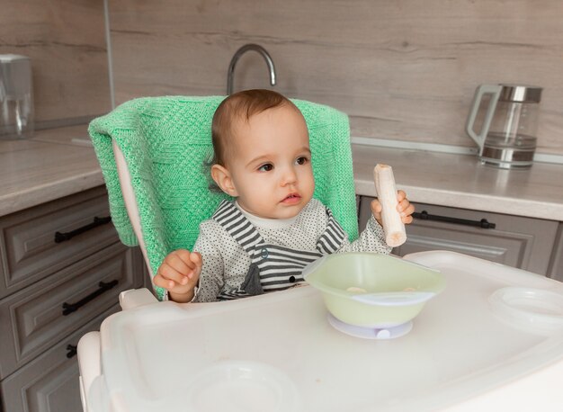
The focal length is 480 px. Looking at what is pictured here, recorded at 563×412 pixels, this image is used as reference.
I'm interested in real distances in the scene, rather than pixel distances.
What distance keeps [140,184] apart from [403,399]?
516mm

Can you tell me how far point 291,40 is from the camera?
163 centimetres

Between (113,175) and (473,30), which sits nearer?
(113,175)

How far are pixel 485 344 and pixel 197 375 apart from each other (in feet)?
1.01

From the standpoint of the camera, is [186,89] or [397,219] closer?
[397,219]

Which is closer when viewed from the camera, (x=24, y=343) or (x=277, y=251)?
(x=277, y=251)

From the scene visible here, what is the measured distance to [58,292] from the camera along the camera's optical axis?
1.11 m

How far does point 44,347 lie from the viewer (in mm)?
1095

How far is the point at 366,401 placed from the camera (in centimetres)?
42

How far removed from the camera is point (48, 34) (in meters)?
1.60

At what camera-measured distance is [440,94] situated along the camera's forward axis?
1526 mm

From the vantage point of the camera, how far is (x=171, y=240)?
2.96 feet

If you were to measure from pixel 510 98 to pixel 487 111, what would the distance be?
119 mm

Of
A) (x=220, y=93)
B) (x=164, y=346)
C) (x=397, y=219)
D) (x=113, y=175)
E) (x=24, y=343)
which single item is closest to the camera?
(x=164, y=346)

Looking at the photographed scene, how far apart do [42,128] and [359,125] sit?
3.52ft

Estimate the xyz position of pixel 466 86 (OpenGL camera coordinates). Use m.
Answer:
(0.57, 0.37, -1.50)

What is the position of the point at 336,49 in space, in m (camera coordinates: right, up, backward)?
(0.18, 0.51, -1.60)

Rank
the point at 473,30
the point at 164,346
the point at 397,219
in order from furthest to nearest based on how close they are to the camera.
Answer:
the point at 473,30 > the point at 397,219 > the point at 164,346

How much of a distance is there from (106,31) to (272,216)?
4.49 ft

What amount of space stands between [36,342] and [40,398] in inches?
5.7

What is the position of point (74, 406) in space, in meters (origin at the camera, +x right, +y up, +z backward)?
(-0.52, -0.50, -1.22)

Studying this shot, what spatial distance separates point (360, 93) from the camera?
5.29 ft

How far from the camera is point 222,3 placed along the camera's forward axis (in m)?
1.68
